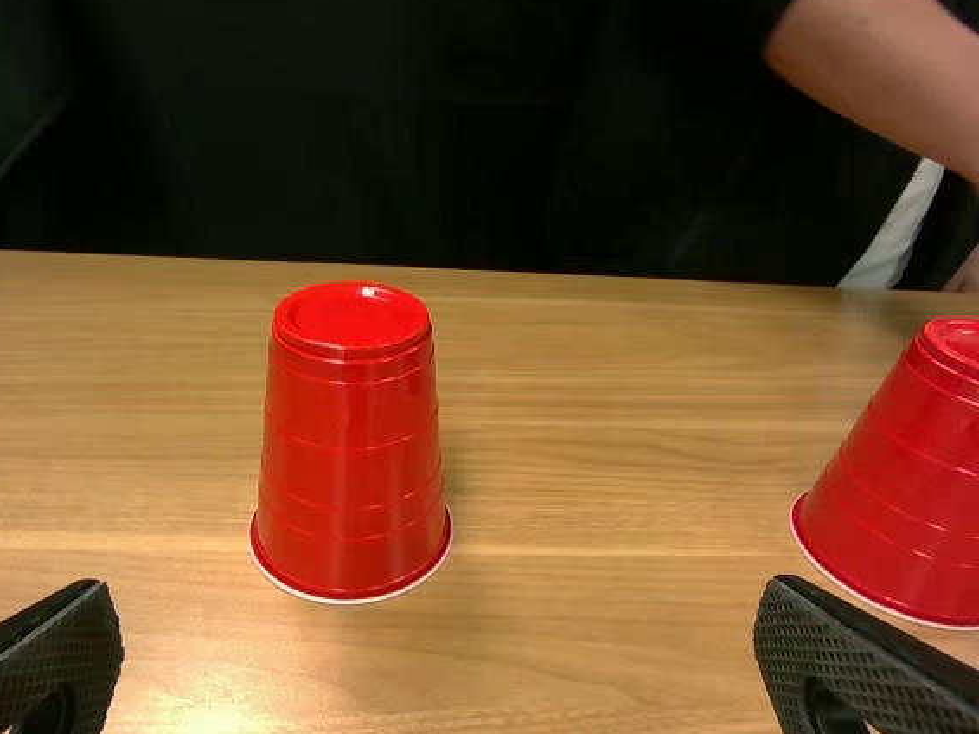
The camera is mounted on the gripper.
From the camera, how far is the red plastic cup located at (350, 521), in inches?

Close to 10.8 in.

For a two-finger grasp, how wide is the red plastic cup located at (350, 521), in inches?

Best guess: 2.8 in.

From the image, estimate how long the red plastic cup located at (350, 521) really is. Measure in inches.

5.3 in, roughly.

